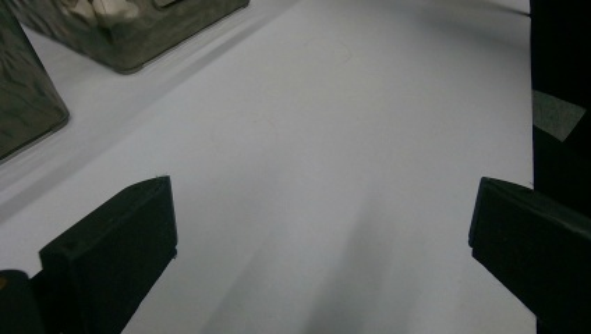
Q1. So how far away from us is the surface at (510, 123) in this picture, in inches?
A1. About 9.0 inches

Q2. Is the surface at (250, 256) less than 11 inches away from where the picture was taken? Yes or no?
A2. Yes

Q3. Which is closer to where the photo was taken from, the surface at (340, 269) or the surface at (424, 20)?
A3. The surface at (340, 269)

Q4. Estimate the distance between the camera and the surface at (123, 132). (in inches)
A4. About 6.8 inches

